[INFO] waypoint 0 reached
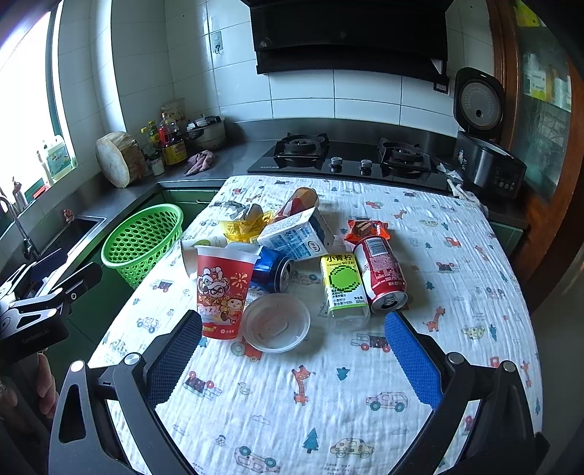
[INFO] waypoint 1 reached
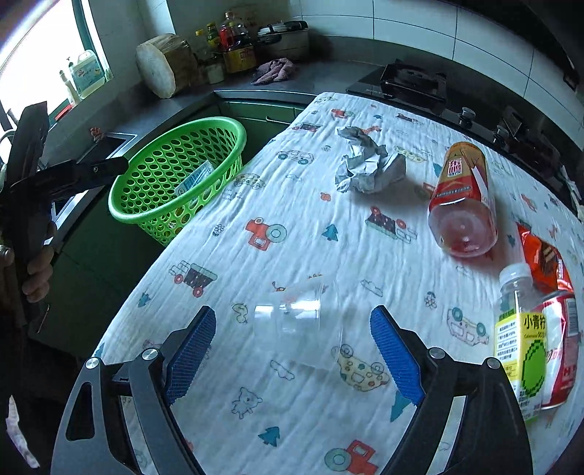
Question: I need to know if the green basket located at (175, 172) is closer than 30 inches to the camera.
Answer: yes

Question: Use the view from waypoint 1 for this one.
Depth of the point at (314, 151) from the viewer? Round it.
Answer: 12 inches

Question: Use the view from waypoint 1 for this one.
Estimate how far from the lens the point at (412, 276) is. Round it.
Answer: 7 inches

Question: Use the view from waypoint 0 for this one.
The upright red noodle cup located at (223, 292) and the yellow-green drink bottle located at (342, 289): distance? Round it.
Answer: 6 inches

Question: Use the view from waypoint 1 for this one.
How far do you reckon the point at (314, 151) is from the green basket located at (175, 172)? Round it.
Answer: 13 inches

